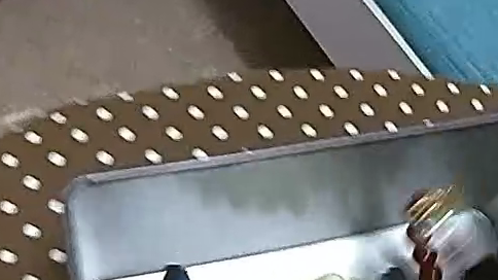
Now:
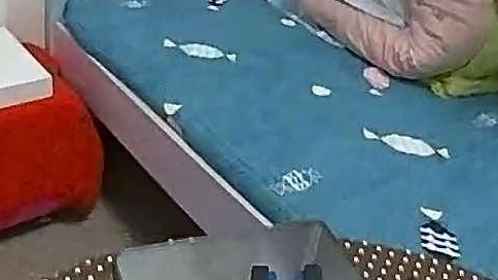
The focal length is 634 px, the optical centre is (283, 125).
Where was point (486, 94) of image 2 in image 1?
out of view
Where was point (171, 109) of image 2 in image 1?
out of view
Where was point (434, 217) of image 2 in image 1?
out of view
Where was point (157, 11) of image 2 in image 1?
out of view
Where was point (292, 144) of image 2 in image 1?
out of view
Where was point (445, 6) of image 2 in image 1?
out of view
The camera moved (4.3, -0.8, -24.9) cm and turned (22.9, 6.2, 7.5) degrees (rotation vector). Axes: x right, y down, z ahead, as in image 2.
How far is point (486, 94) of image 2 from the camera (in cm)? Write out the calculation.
Match in image 1: out of view, so can't triangulate
Depth ≈ 149.5 cm
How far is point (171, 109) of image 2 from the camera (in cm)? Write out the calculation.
Match in image 1: out of view, so can't triangulate
Depth ≈ 119.6 cm
